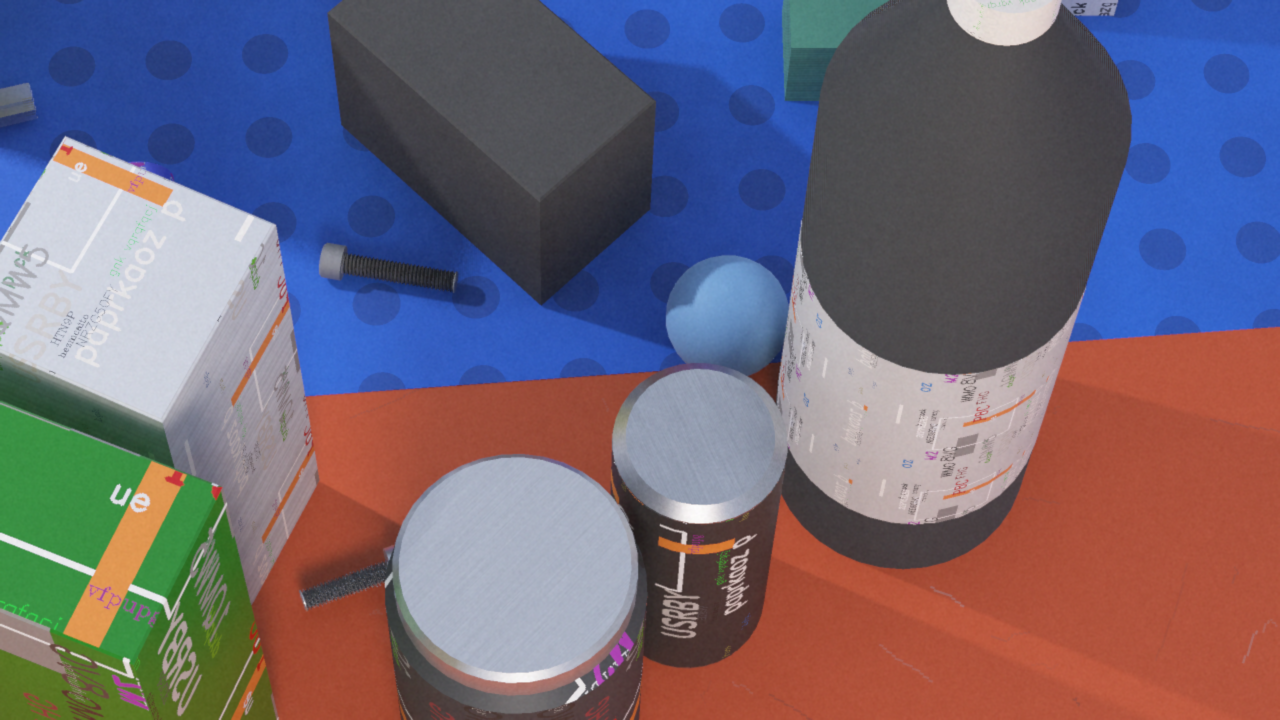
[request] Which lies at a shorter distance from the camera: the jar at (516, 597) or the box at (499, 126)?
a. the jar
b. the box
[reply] a.
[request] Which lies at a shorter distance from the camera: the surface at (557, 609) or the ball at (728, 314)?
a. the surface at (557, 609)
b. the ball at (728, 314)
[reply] a.
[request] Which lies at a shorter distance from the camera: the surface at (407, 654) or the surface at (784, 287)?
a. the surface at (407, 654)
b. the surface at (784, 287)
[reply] a.
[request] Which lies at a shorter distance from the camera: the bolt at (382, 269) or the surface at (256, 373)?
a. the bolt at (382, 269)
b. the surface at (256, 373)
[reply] b.
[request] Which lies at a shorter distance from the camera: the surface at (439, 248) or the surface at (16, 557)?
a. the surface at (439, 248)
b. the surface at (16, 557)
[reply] b.
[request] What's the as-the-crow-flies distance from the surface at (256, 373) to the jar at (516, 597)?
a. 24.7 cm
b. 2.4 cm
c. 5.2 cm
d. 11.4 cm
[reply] d.
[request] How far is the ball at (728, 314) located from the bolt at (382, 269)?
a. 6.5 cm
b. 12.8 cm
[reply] b.
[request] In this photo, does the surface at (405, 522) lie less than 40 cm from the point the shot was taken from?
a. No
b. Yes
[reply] a.
